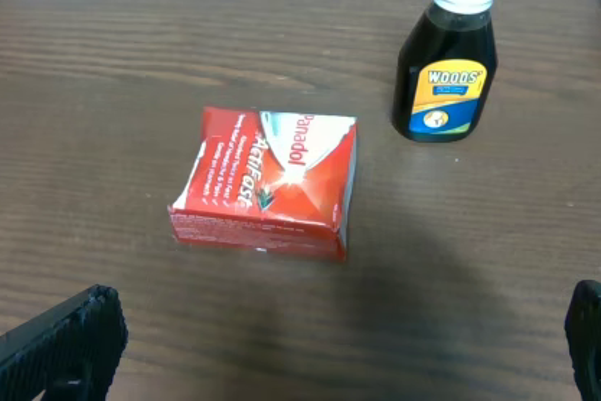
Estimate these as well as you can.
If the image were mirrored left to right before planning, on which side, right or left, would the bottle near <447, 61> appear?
left
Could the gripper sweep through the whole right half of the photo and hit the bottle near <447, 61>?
yes
